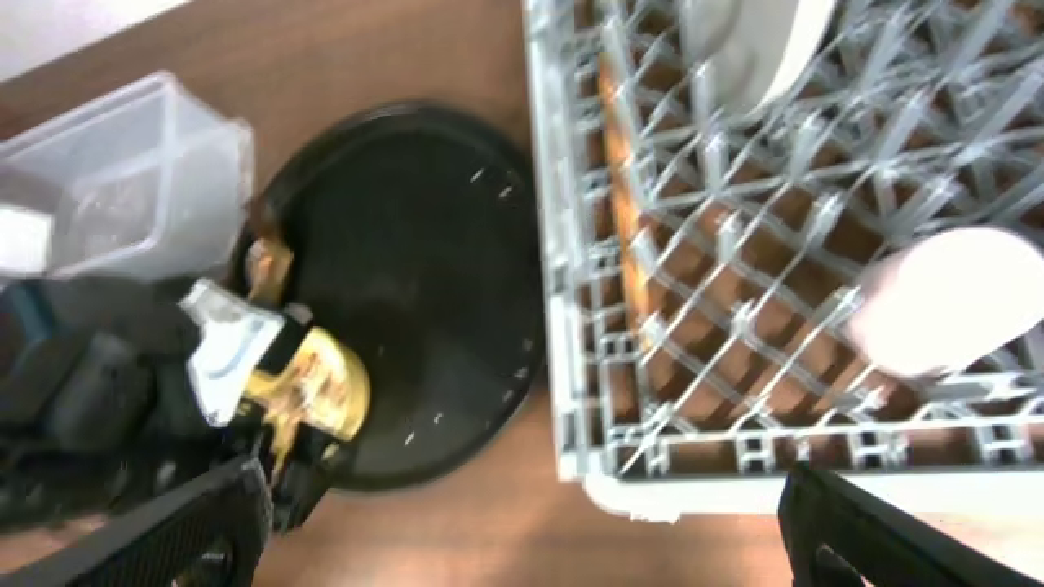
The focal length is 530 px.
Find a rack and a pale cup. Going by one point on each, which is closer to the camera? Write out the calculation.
Rack: at (548, 245), depth ≈ 33.6 cm
Pale cup: at (956, 302), depth ≈ 25.0 cm
Compare the depths: 25.0 < 33.6
Answer: pale cup
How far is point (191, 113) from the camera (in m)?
0.535
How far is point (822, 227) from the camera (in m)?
0.345
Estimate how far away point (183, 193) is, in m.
0.511
